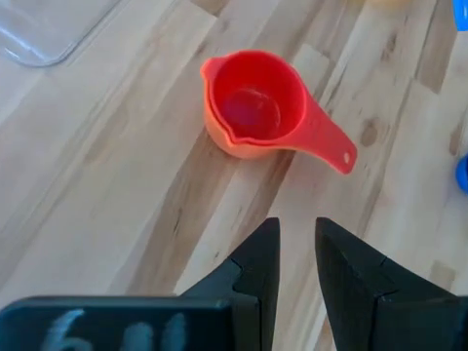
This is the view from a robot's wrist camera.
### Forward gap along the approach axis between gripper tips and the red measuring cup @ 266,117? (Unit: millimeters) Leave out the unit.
202

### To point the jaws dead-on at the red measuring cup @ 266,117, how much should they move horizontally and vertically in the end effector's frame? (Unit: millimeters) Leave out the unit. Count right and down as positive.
[-16, -8]

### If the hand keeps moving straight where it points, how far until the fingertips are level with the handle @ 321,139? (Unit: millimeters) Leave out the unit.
162

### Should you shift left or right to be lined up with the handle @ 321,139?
right

